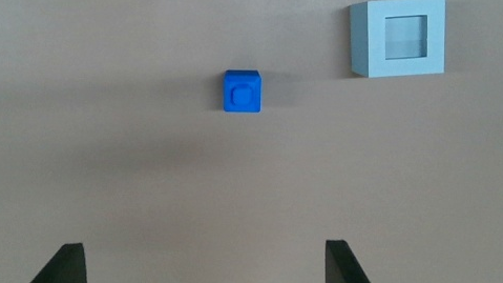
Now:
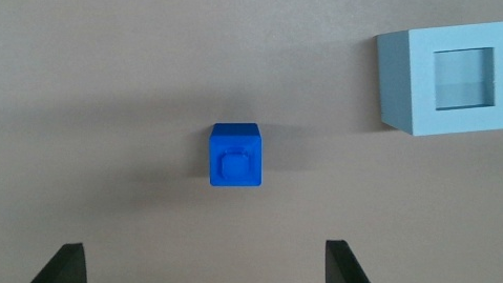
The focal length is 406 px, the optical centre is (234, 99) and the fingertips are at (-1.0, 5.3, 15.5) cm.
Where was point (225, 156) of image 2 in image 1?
[235, 89]
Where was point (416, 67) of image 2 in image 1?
[372, 28]
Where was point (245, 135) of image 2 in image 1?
[249, 75]
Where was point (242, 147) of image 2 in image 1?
[247, 84]
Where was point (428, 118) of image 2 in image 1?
[380, 65]
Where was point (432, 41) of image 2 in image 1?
[383, 10]
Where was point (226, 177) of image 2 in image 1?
[235, 104]
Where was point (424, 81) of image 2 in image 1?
[378, 39]
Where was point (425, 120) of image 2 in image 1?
[377, 66]
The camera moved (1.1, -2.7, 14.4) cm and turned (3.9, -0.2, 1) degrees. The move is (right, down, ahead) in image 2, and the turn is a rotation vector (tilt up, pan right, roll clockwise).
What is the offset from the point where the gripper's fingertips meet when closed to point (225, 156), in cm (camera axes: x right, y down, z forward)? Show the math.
In image 1: (235, 89)
Lens distortion: small
Corrected for the turn = (235, 89) rotated by (-3.9, 0.2, -1) degrees = (236, 117)
Parallax in y = 117 - 156 = -39 px
Pixels from centre = 117 - 99 = 18 px
Depth = (focal length * move down - pixels from centre * move ahead) / parallax = (406 * (-2.7) - 18 * 14.4) / (-39) = (-1096.2 - 259.2) / (-39) = -1355.4 / (-39) = 34.8 cm
Right of the camera = (x - centre x) * depth / focal length = (225 - 234) * 34.8 / 406 = -0.8 cm
Down from the camera = (y - centre y) * depth / focal length = (156 - 99) * 34.8 / 406 = 4.9 cm
From the fingertips = (right, down, depth) - fingertips = (-0.8, 4.9, 34.8) - (-1.0, 5.3, 15.5) = (0.2, -0.4, 19.3) cm
Between the fingers? no
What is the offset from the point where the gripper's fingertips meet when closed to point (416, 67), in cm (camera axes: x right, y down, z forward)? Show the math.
In image 1: (372, 28)
Lens distortion: small
Corrected for the turn = (372, 28) rotated by (-3.9, 0.2, -1) degrees = (371, 54)
Parallax in x = 371 - 416 = -45 px
Pixels from centre = 371 - 234 = 137 px
Depth = (focal length * move right - pixels from centre * move ahead) / parallax = (406 * 1.1 - 137 * 14.4) / (-45) = (446.6 - 1972.8) / (-45) = -1526.2 / (-45) = 33.9 cm
Right of the camera = (x - centre x) * depth / focal length = (416 - 234) * 33.9 / 406 = 15.2 cm
Down from the camera = (y - centre y) * depth / focal length = (67 - 99) * 33.9 / 406 = -2.7 cm
From the fingertips = (right, down, depth) - fingertips = (15.2, -2.7, 33.9) - (-1.0, 5.3, 15.5) = (16.2, -8.0, 18.4) cm
Between the fingers? no
